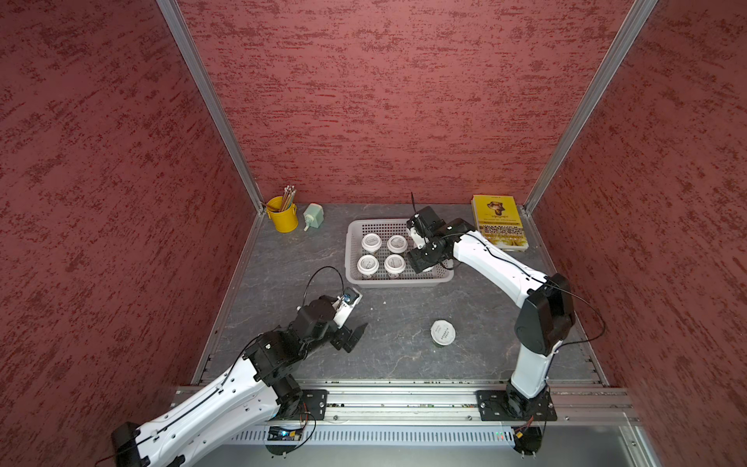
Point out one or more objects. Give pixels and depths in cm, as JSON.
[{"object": "yogurt cup bottom right green", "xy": [442, 332], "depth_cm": 82.3}, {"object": "aluminium base rail", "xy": [404, 402], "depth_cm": 76.8}, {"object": "pencils bunch", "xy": [288, 193], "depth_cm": 104.2}, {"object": "yellow pencil cup", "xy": [285, 221], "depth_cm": 110.5}]
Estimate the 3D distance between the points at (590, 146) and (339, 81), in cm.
83.3
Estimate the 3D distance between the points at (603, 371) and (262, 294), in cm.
111.4
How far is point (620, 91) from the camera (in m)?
0.80
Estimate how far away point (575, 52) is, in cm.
80.8
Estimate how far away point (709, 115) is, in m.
0.58
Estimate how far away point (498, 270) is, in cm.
53.3
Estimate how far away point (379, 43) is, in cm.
78.0
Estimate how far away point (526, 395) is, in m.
0.63
